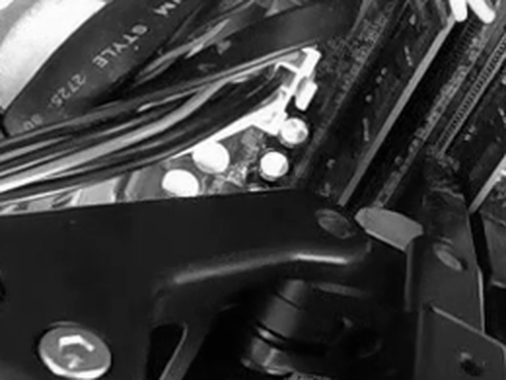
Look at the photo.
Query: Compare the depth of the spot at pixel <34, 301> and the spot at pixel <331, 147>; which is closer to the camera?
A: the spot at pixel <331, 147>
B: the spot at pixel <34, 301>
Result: B
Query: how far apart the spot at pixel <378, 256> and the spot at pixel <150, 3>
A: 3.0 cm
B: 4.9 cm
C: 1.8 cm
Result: B
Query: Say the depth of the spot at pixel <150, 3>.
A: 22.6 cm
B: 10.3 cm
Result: B
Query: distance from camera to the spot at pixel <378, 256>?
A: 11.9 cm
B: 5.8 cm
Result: A
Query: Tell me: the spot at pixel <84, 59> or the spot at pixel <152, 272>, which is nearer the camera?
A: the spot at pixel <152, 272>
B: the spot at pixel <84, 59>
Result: A
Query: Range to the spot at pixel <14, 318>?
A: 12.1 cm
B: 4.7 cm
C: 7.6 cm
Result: C
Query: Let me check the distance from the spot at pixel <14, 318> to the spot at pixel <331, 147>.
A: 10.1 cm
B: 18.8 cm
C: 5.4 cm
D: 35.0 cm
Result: A
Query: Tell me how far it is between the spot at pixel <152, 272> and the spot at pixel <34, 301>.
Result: 1.5 cm
